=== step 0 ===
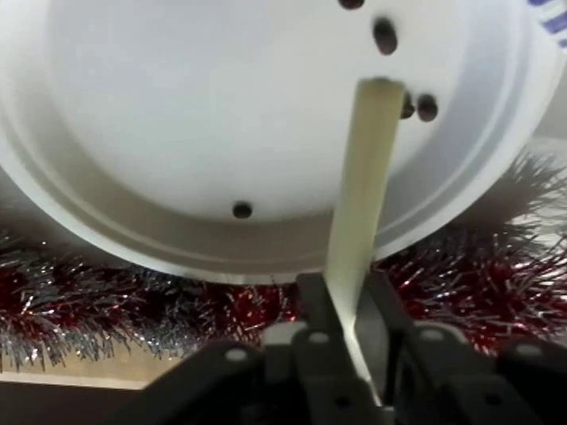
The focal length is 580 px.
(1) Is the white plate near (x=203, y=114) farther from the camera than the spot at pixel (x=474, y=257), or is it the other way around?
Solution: spot at pixel (x=474, y=257)
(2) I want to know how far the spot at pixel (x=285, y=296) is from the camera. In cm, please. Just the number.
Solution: 31
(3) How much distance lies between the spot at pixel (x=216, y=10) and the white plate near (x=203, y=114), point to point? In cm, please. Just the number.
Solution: 5
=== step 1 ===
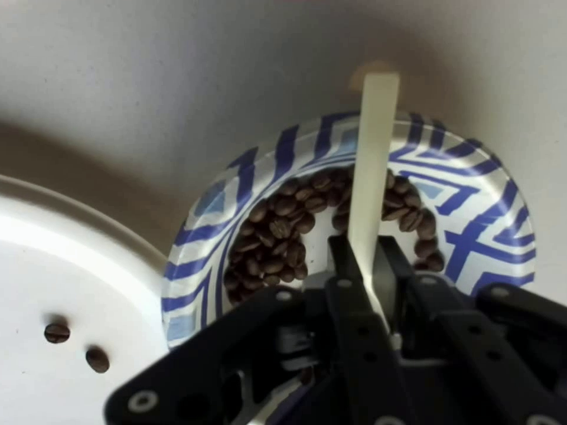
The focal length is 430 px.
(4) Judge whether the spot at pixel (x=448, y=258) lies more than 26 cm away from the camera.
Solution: no
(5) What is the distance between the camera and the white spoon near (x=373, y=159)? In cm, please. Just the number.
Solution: 14
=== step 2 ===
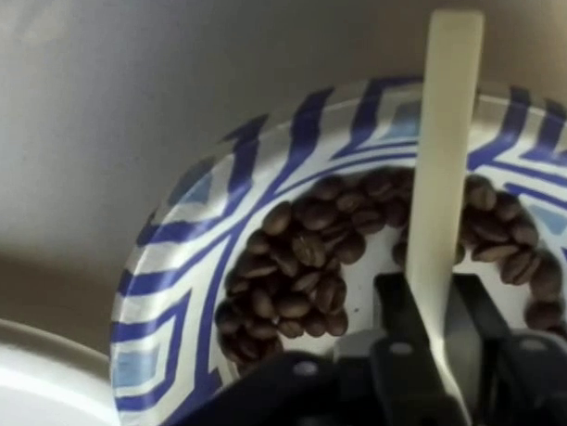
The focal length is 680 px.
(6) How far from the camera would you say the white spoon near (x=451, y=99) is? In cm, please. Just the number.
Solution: 14
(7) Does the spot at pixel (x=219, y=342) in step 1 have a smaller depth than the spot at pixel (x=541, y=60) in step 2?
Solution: yes
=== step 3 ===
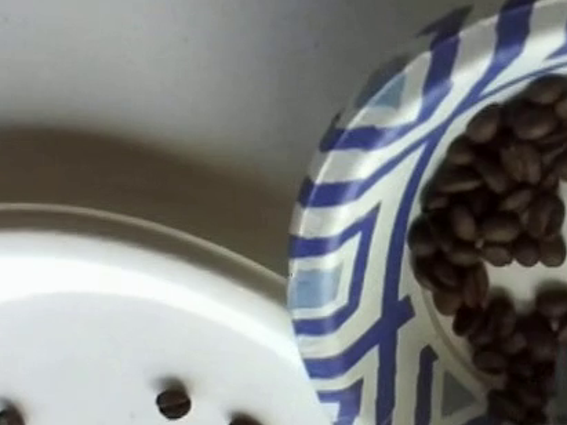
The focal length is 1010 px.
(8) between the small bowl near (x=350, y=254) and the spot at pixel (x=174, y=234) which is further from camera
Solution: spot at pixel (x=174, y=234)
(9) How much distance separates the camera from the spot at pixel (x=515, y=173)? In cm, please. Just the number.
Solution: 22
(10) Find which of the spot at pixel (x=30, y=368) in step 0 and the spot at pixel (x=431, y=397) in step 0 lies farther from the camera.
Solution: spot at pixel (x=30, y=368) in step 0
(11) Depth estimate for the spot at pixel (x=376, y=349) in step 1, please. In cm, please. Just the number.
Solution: 9
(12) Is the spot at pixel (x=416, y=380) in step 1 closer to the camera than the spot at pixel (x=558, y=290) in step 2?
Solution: yes
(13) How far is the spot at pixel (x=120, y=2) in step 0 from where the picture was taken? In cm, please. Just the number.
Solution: 21
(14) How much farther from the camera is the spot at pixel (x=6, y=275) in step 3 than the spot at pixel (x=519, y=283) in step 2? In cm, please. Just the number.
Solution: 9
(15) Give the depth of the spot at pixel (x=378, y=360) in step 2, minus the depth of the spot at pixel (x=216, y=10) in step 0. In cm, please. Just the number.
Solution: -9
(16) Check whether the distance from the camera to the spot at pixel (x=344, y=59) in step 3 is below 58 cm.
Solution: yes
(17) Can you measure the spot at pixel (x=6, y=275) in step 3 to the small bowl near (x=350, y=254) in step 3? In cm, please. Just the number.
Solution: 10
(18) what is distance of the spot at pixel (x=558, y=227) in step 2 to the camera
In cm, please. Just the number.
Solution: 17
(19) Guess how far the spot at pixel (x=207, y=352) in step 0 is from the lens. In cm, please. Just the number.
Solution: 12
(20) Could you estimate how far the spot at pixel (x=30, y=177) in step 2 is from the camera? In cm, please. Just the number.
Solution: 20
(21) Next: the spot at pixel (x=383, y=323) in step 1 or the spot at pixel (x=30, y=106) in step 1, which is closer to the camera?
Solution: spot at pixel (x=383, y=323) in step 1
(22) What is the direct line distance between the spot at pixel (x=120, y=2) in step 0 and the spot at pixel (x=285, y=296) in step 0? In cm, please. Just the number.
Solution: 17
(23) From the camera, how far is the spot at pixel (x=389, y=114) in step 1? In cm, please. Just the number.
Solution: 14
